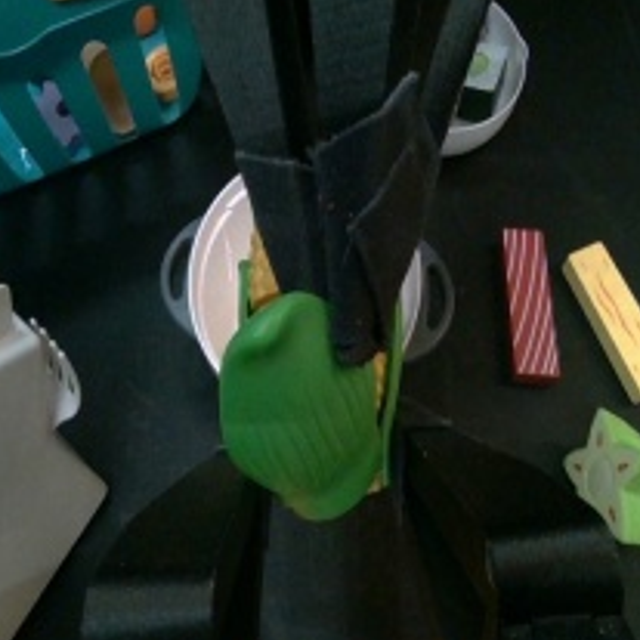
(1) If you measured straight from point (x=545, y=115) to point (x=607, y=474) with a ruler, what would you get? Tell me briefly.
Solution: Around 18.3 cm, point to point.
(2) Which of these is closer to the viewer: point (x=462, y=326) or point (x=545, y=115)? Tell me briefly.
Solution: The nearer one is point (x=462, y=326).
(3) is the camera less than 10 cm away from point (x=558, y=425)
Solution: no
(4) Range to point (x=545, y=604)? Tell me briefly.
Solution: 7.0 cm or so.
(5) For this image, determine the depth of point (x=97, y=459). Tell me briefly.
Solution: About 23.5 cm from the camera.
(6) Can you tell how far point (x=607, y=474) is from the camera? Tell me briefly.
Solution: It's roughly 20.6 cm from the lens.
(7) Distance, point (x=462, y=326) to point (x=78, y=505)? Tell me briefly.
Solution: Roughly 19.9 cm.
